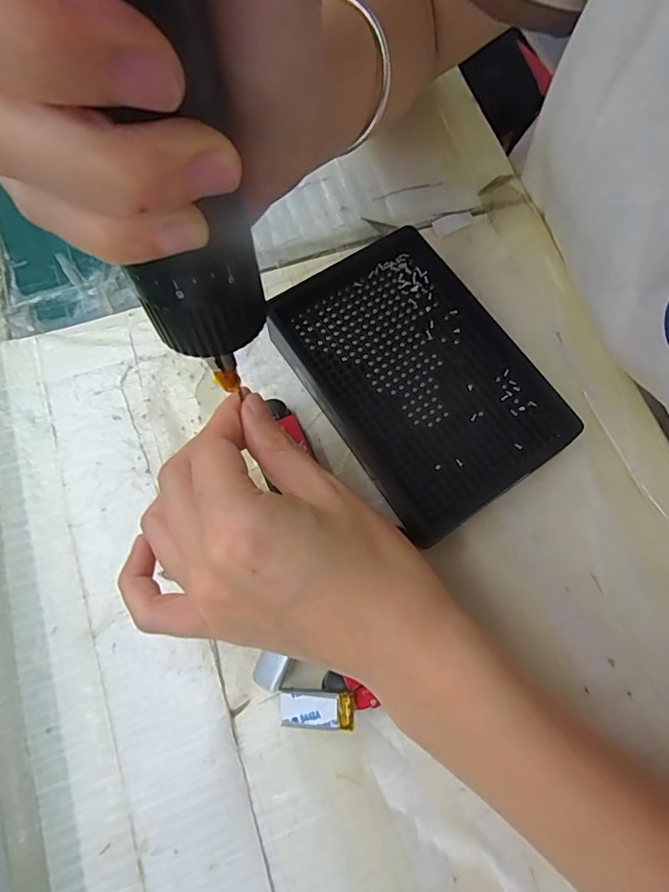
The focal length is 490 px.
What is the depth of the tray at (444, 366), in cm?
24.3
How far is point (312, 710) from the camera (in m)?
0.192
